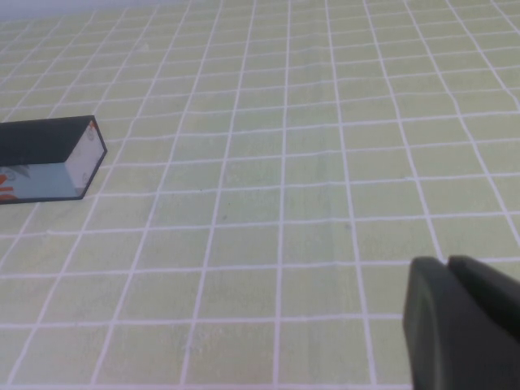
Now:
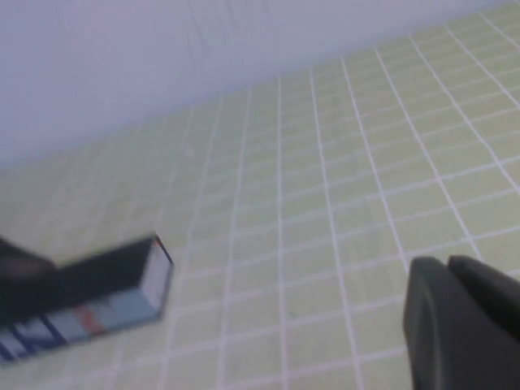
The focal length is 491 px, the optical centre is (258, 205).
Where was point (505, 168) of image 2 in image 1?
[465, 121]
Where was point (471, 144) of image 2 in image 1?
[437, 94]
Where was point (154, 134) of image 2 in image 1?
[111, 23]
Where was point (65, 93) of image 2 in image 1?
out of view
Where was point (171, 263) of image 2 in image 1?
[104, 149]
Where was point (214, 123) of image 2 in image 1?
[179, 25]
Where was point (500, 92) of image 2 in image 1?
[475, 52]
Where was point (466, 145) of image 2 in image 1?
[432, 94]
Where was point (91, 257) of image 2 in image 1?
[15, 123]
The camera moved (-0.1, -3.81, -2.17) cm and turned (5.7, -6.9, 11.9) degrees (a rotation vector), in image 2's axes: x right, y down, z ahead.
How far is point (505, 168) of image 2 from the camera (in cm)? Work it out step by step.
In image 1: (465, 121)
Lens distortion: small
Without the rotation = (465, 121) rotated by (-5.7, 6.9, -11.9) degrees = (516, 118)
Disparity in y = 118 - 168 = -50 px
Pixels from centre = 118 - 205 = -87 px
Depth = (focal length * move down - pixels from centre * move ahead) / disparity = (491 * (-3.81) - (-87) * (-2.17)) / (-50) = (-1870.71 - 188.79) / (-50) = -2059.5 / (-50) = 41.2 cm
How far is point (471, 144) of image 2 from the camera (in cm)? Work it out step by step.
In image 1: (437, 94)
Lens distortion: small
Without the rotation = (437, 94) rotated by (-5.7, 6.9, -11.9) degrees = (479, 98)
Disparity in y = 98 - 144 = -46 px
Pixels from centre = 98 - 205 = -107 px
Depth = (focal length * move down - pixels from centre * move ahead) / disparity = (491 * (-3.81) - (-107) * (-2.17)) / (-46) = (-1870.71 - 232.19) / (-46) = -2102.9 / (-46) = 45.7 cm
